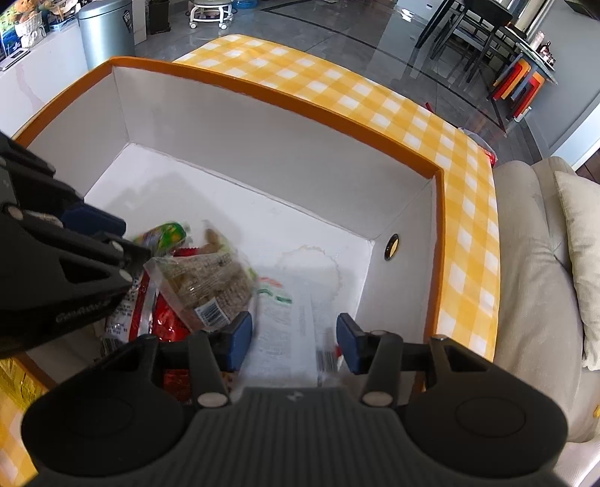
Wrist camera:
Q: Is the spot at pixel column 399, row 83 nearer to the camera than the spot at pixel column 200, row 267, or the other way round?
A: spot at pixel column 200, row 267
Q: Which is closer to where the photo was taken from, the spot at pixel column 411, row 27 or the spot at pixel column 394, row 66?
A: spot at pixel column 394, row 66
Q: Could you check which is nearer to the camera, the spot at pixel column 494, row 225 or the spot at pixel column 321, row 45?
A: spot at pixel column 494, row 225
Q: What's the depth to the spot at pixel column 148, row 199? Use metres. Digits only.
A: 0.23
